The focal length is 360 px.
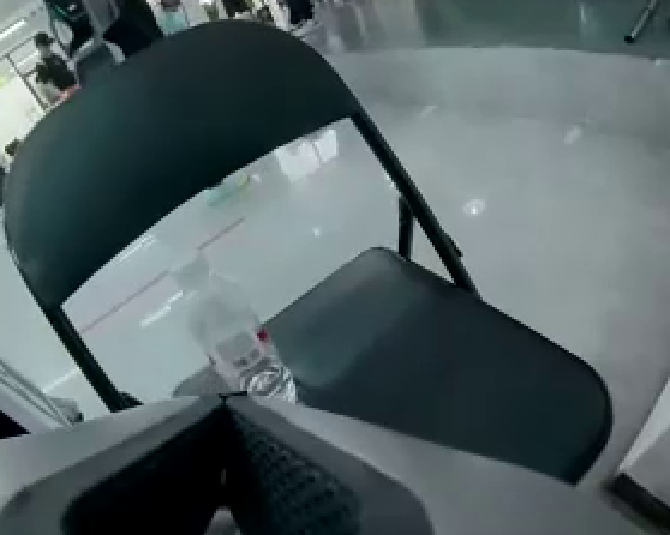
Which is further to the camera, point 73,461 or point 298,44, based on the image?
point 298,44

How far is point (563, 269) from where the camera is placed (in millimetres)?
953

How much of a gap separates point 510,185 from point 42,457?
138.1cm

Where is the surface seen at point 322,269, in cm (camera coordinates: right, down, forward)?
(-4.0, 0.9, 125.9)

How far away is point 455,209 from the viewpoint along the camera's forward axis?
1251 millimetres

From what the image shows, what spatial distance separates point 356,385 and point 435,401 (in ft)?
0.285

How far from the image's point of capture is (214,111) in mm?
363

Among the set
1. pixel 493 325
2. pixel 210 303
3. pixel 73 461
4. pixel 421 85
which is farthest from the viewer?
pixel 421 85

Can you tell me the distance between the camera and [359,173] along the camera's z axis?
5.185 feet

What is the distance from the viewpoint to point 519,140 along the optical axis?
4.460 ft

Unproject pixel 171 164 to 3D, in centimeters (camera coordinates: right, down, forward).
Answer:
(-17.4, -11.1, 35.3)

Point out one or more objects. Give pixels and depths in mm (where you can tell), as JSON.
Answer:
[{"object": "chair", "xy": [445, 361], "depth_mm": 407}, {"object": "floor", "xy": [385, 27]}]

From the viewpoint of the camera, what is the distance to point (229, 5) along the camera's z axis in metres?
3.052

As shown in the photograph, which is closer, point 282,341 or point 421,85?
point 282,341

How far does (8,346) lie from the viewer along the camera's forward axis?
4.807 ft

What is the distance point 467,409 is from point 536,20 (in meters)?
1.808

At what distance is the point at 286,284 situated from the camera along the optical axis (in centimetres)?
125.2

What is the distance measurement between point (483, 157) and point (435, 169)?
0.618 ft
